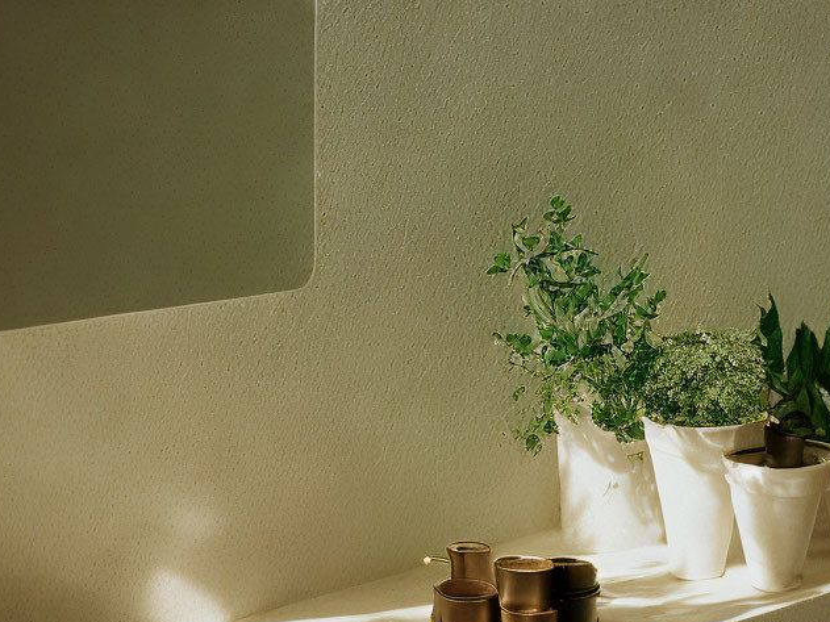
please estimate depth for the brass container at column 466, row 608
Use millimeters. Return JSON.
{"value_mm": 1632}
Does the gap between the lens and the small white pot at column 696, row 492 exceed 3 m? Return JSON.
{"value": false}
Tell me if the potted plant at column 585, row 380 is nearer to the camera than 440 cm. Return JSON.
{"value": true}
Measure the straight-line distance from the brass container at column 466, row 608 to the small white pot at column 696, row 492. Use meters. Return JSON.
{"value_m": 0.275}
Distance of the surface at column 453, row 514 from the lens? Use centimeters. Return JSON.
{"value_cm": 184.1}
